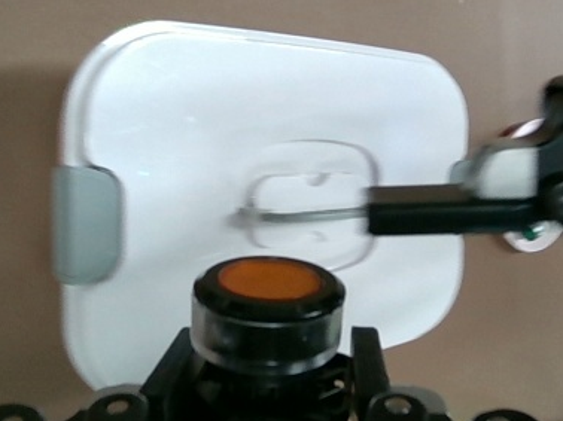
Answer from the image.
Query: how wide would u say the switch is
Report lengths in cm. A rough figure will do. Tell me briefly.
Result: 3 centimeters or so.
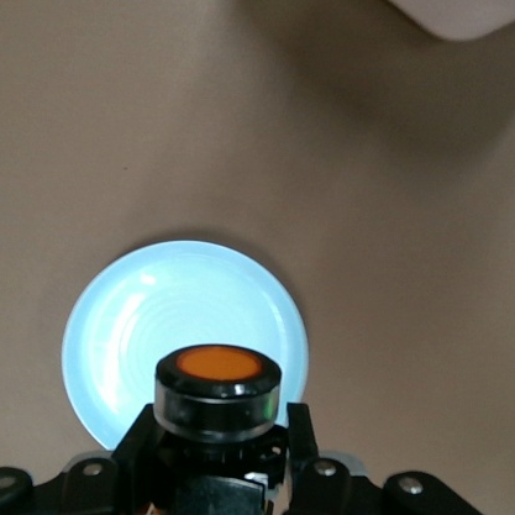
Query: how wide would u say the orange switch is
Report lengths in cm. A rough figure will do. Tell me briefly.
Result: 3 centimeters or so.
